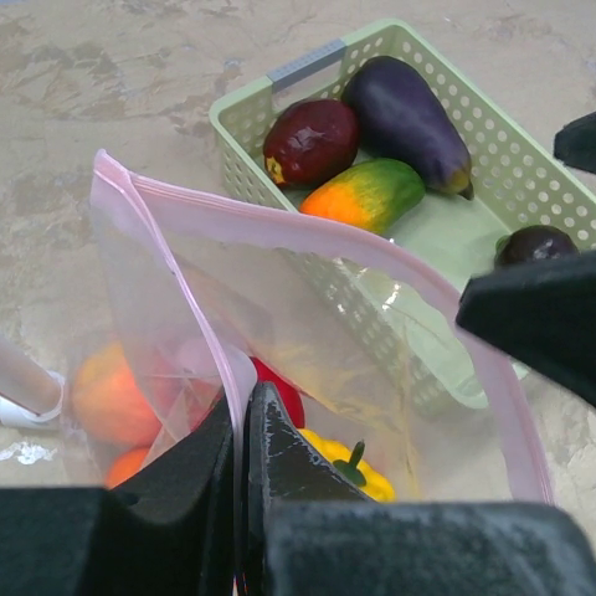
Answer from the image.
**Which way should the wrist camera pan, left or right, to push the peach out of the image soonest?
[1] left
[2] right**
2

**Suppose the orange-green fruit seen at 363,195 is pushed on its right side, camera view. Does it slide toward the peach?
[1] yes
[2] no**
1

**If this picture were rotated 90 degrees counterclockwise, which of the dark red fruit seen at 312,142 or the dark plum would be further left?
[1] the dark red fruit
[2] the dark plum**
1

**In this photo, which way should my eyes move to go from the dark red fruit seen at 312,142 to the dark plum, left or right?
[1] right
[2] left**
1

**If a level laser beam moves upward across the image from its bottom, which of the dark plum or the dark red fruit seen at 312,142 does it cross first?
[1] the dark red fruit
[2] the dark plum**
2

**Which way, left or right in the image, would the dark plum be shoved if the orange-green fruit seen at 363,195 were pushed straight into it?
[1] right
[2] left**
1

